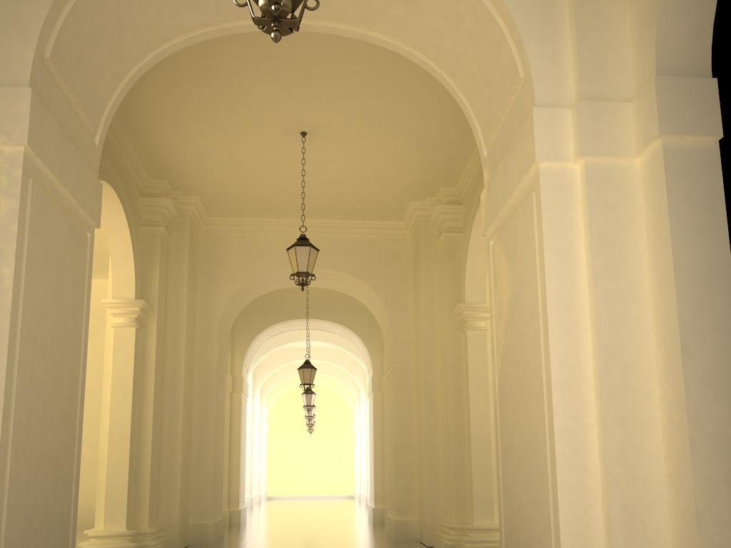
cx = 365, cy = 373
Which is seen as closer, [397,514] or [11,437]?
[11,437]

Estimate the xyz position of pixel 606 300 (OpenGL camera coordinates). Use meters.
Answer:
(1.66, 0.50, -4.32)

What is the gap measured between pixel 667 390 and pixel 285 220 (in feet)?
33.3

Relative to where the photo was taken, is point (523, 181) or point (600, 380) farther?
point (523, 181)

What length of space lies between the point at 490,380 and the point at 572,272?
22.5 feet

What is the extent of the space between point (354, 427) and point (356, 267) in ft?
70.0

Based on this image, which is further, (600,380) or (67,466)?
(67,466)

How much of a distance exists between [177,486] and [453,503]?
4.93m

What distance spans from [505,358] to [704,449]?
1.80 meters

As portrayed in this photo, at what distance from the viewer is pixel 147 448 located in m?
10.5

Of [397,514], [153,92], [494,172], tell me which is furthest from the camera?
[397,514]

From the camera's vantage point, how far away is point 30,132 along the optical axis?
4273 millimetres

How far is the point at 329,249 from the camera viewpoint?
13197 millimetres

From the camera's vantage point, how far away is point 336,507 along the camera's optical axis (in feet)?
81.2

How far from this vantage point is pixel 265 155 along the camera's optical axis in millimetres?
10425

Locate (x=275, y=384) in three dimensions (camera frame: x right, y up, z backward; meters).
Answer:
(-4.31, -0.51, -30.08)

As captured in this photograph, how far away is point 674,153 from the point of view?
421cm

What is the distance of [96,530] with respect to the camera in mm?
10162

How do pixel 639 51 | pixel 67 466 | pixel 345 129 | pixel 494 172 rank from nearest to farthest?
pixel 639 51, pixel 67 466, pixel 494 172, pixel 345 129

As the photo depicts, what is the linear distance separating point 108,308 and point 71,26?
6.68 m

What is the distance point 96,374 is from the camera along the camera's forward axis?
1681cm

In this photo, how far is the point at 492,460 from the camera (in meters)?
11.0

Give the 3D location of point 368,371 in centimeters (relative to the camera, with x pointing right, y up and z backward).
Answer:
(10, 7, -1875)
